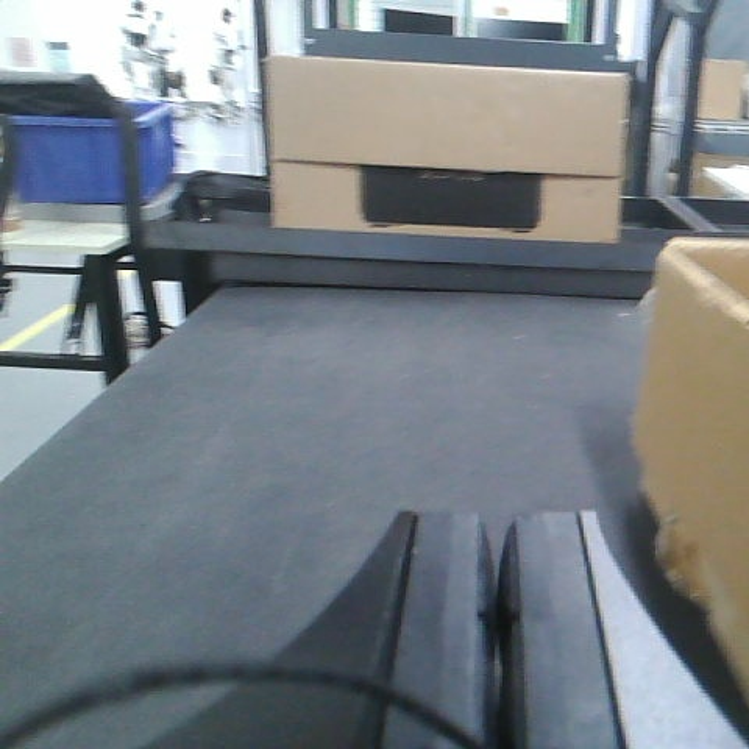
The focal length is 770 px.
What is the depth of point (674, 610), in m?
0.464
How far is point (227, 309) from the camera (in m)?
0.922
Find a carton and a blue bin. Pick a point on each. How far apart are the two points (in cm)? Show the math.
Carton: pixel (383, 147), depth ≈ 96.8 cm
Blue bin: pixel (67, 155), depth ≈ 130.5 cm
Gap in the image plane ≈ 57.2 cm
Depth gap = 130.5 - 96.8 = 33.7 cm
Distance = sqrt(gap in the image plane^2 + depth gap^2) = sqrt(57.2^2 + 33.7^2) = 66.4 cm
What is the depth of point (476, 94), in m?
0.961
